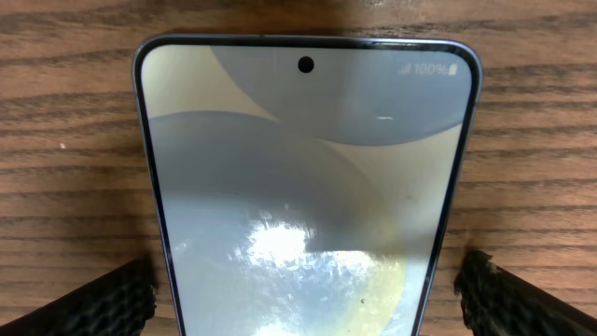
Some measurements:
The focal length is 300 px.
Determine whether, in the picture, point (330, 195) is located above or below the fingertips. Above.
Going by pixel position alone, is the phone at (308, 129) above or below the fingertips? Above.
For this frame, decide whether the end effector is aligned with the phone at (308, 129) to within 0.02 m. No.
